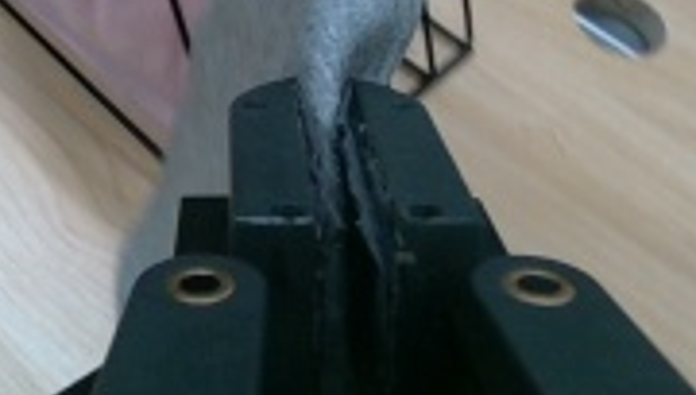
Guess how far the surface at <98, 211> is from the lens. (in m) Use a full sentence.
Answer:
In camera coordinates, the surface at <98, 211> has a depth of 0.336 m.
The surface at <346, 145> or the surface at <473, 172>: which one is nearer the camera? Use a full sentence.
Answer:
For the surface at <346, 145> versus the surface at <473, 172>, closer to the camera is the surface at <346, 145>.
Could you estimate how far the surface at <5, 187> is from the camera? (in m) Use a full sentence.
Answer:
The estimated depth of the surface at <5, 187> from the camera is 0.333 m.
